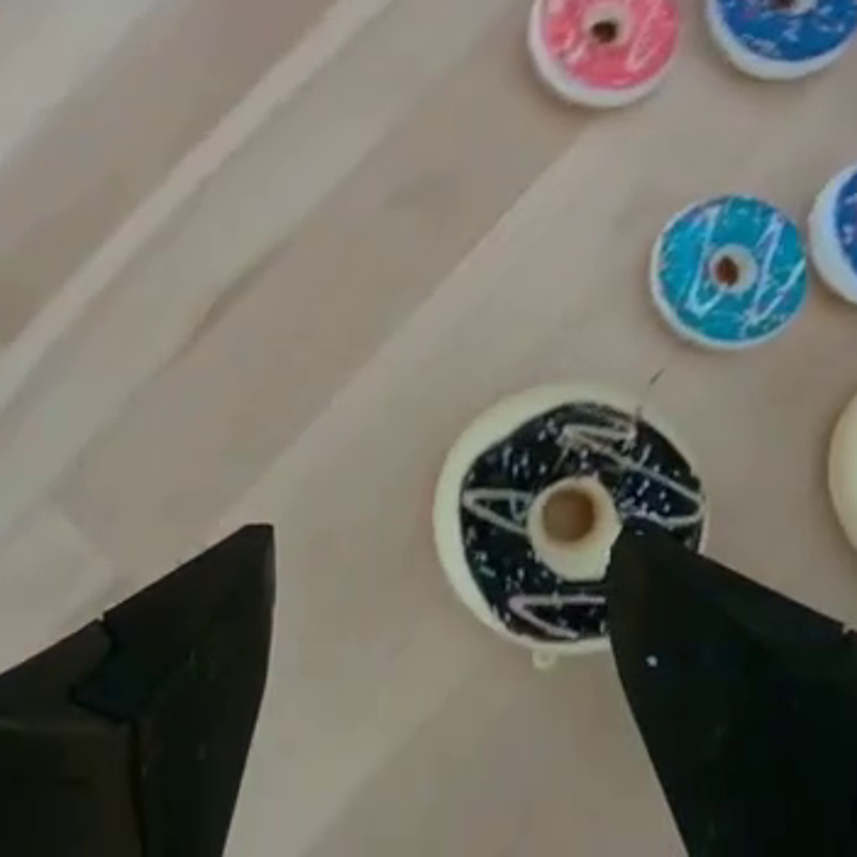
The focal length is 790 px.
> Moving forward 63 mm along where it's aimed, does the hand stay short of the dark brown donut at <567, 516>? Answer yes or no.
Yes.
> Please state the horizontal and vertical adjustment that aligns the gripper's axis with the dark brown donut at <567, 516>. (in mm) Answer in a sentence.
In the gripper frame, pointing the fingers straight at the dark brown donut at <567, 516> calls for a shift of 58 mm to the right and 53 mm down.
